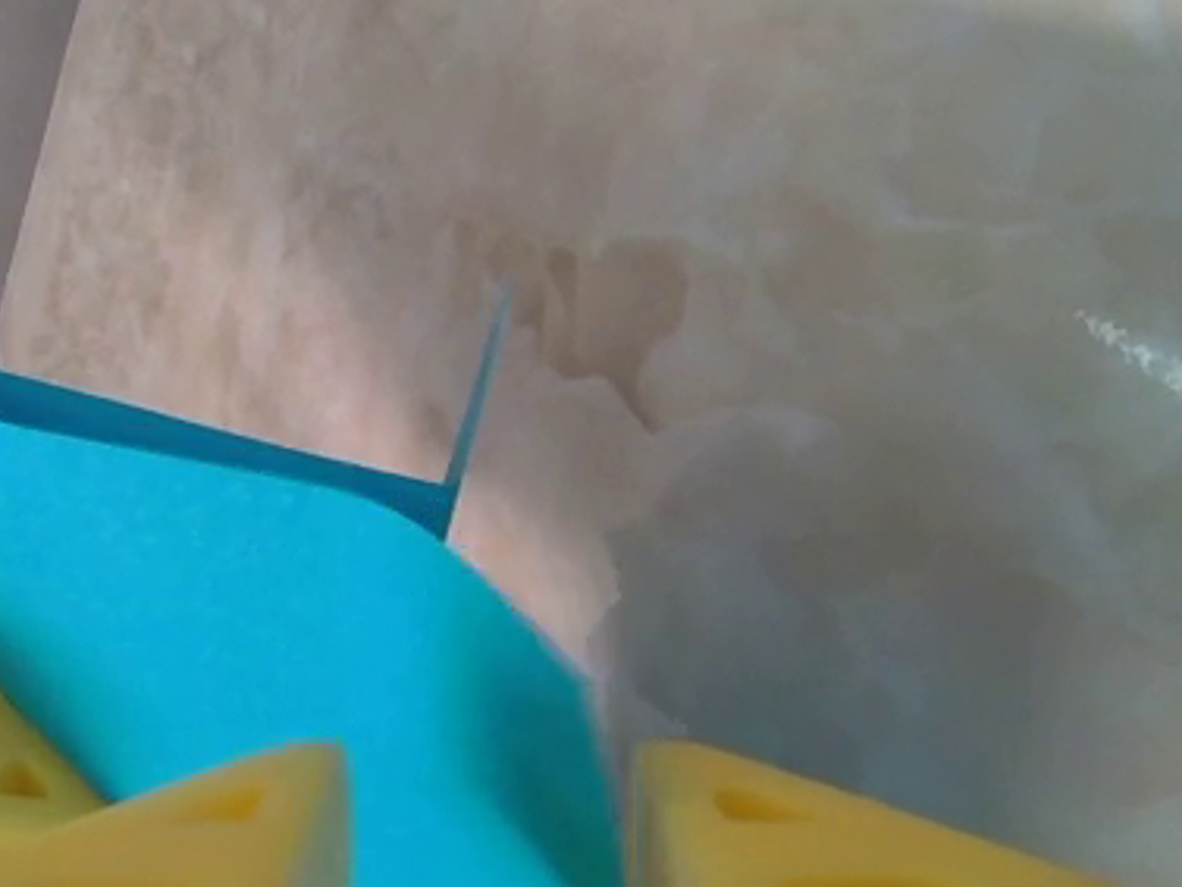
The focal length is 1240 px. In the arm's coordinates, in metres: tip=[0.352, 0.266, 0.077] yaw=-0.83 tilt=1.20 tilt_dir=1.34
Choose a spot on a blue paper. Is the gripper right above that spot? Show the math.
Blue paper: pixel (189, 597)
Going straight down, the gripper lands at: (542, 803)
Offset right in the image ~ -0.026 m
Offset up in the image ~ 0.019 m
Image right, in the arm's axes = (cos(yaw), sin(yaw)) = (cos(-0.83), sin(-0.83)) = (0.675, -0.738)
Image up, in the arm's axes = (-sin(yaw), cos(yaw)) = (0.738, 0.675)
Move = offset right * image right + offset up * image up = -0.026 * (0.675, -0.738) + 0.019 * (0.738, 0.675) = (-0.004, 0.032) m
Goal = tip + move = (0.352, 0.266) + (-0.004, 0.032) = (0.348, 0.298) m
Length of the move = sqrt((-0.004)**2 + 0.032**2) = 0.032 m
Lined up (within 0.02 m)? 0.032 >= 0.02, so no
